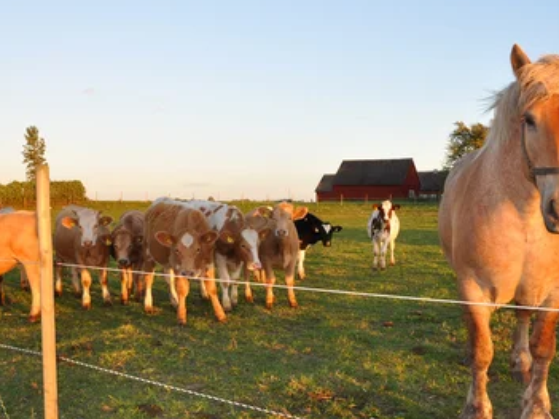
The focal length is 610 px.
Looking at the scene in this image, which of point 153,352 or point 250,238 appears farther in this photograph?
point 250,238

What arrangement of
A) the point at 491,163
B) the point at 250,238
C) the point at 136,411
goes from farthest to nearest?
the point at 250,238, the point at 136,411, the point at 491,163

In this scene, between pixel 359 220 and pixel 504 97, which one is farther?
pixel 359 220

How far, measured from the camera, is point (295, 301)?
1028 centimetres

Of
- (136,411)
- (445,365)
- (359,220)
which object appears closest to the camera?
(136,411)

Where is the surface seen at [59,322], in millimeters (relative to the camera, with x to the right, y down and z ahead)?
(-3268, 1689, 9504)

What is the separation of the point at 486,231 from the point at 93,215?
8.30 meters

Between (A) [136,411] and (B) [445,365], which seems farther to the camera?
(B) [445,365]

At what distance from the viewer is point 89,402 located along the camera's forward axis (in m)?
5.74

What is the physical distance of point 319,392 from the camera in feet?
18.8

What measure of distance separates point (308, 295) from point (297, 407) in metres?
5.85

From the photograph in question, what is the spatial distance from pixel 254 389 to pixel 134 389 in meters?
1.15

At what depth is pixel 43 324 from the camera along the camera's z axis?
4.72 meters

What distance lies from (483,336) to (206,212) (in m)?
7.76

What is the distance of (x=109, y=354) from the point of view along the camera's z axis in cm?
729

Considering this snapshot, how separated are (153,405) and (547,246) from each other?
142 inches

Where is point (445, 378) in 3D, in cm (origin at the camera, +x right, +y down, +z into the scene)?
(166, 169, 599)

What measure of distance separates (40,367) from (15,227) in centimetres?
410

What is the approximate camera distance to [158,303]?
11003 mm

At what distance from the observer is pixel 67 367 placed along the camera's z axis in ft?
22.6

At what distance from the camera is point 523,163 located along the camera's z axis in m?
3.84

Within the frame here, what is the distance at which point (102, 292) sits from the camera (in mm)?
11348

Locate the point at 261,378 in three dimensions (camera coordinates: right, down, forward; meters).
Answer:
(-0.17, 1.70, 6.21)
